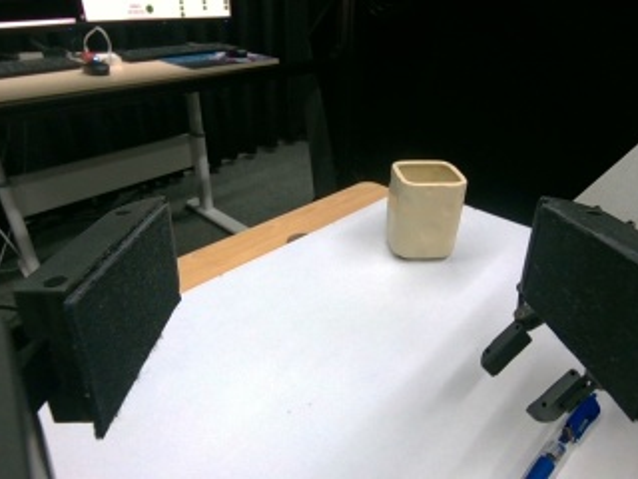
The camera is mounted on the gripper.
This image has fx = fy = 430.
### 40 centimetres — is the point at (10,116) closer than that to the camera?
nope

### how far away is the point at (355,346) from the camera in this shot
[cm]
About 43.3 centimetres.

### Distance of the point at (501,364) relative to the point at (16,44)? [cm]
Roughly 193.2 centimetres.

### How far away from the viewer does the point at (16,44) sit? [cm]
Roughly 156.9 centimetres.

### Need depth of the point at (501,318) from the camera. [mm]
Around 467 millimetres.

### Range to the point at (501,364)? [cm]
Estimated at 31.3 centimetres.

